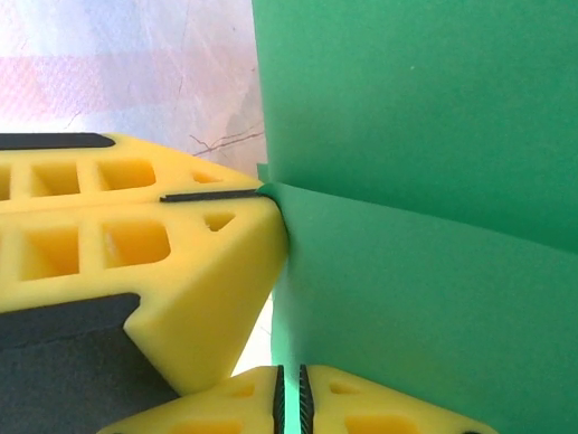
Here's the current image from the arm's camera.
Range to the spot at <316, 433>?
Approximately 6.3 centimeters
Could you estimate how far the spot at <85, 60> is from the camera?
Approximately 13.5 centimeters
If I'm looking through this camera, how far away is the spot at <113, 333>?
Approximately 5.6 centimeters
